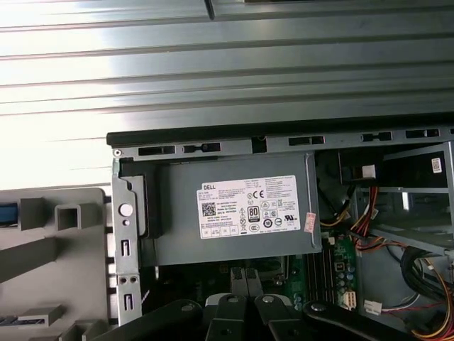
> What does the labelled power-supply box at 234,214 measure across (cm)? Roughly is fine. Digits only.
8
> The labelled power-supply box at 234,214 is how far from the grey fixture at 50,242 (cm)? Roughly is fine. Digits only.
27
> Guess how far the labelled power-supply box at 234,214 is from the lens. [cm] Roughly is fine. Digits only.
22
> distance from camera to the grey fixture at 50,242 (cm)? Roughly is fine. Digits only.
35
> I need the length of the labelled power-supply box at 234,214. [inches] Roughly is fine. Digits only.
5
